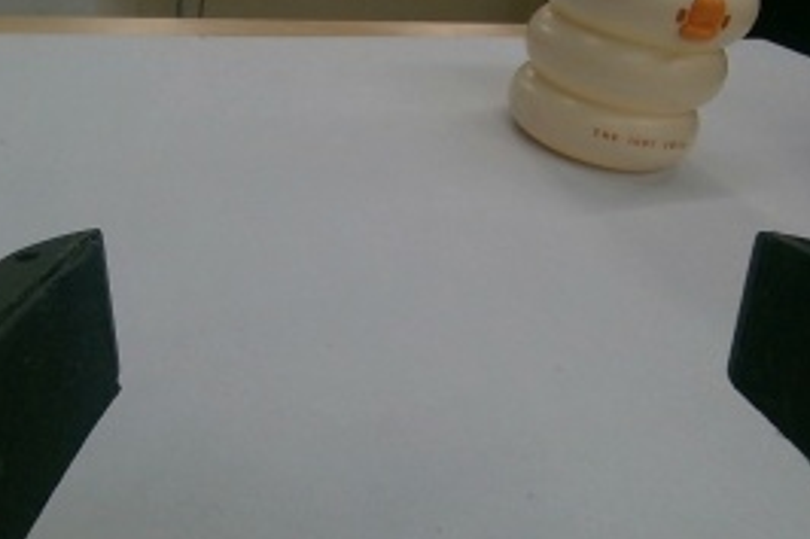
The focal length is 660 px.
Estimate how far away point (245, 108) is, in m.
0.349
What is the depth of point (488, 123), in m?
0.381
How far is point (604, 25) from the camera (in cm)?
31.1
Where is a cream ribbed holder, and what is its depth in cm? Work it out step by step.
Position in the image: (637, 25)
Opposite edges: (528, 25), (723, 83)
Size in the image = √((723 - 528)² + (83 - 25)²) = 203 px
Physical size ≈ 10.0 cm
Depth = focal length × physical size / size in the image = 660 × 10.0 / 203 = 32.5 cm
